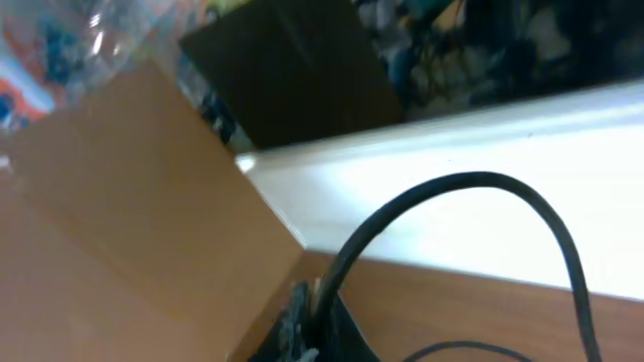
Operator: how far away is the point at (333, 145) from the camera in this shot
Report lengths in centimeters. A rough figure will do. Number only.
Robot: 77
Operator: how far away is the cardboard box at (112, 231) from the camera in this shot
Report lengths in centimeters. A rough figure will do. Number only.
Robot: 75
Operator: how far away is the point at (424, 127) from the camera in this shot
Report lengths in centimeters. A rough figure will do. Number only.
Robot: 61
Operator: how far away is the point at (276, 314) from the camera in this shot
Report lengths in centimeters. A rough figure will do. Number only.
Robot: 98
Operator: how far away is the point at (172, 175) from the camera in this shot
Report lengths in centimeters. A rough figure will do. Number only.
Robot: 85
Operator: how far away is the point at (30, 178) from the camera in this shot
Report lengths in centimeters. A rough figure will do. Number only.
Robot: 66
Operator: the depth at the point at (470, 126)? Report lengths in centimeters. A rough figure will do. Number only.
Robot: 54
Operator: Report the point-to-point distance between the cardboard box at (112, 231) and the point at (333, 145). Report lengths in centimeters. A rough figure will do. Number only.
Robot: 55
